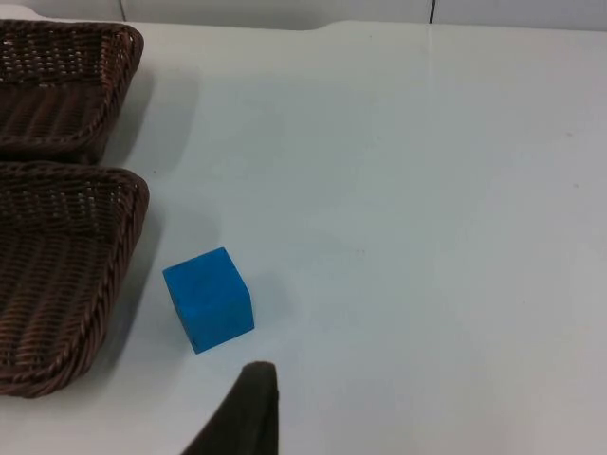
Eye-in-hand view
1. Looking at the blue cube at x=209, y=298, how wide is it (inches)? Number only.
2.0
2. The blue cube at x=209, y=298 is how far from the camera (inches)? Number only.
16.0
